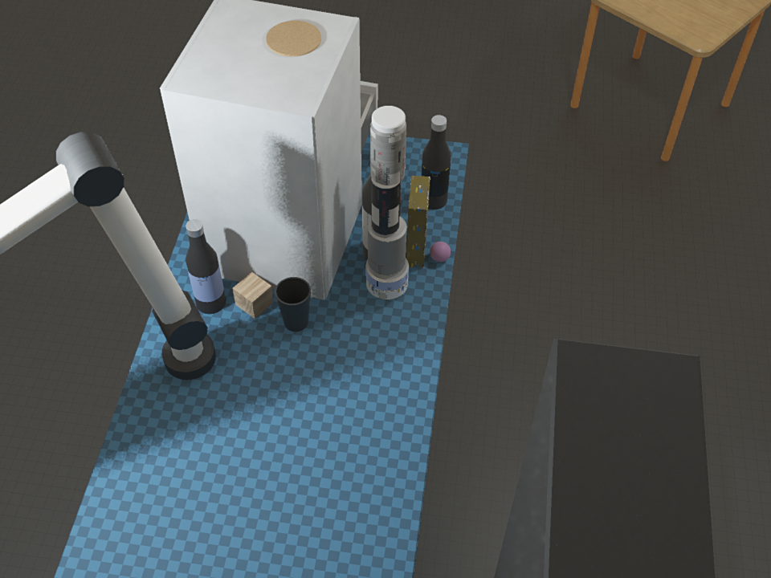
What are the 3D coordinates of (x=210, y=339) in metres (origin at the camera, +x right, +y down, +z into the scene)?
(-0.333, 0.097, 1.858)

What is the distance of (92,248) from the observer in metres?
3.02

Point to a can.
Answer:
(387, 250)

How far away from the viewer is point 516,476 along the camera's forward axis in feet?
8.36

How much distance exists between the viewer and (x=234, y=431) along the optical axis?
1774mm

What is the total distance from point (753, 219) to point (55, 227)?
2.21m

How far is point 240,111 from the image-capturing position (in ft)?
5.29

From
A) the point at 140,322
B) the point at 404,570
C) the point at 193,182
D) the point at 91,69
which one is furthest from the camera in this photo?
the point at 91,69

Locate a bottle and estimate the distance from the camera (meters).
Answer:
(437, 164), 2.009 meters

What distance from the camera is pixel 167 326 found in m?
1.73

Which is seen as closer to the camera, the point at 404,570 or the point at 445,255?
the point at 404,570

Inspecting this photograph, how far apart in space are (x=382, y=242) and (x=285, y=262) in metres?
0.20

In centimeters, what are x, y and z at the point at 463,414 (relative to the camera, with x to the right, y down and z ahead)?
(21.4, 34.3, 266.1)

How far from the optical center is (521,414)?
2662 mm

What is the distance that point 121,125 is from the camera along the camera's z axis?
11.028ft

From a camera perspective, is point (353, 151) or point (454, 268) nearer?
point (353, 151)

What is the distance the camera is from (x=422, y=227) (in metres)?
1.92

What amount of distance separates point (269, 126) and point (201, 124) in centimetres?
12.5

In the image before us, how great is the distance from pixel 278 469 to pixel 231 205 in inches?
19.27
